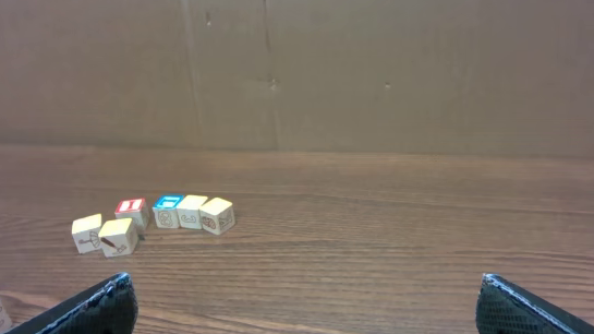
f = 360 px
7 cm wide hole, the pale block at (85, 225) pass or not
Reply YES or NO. Answer: YES
Along the viewing direction, how far away is the pale block at (85, 225) in centimeters? Answer: 40.6 cm
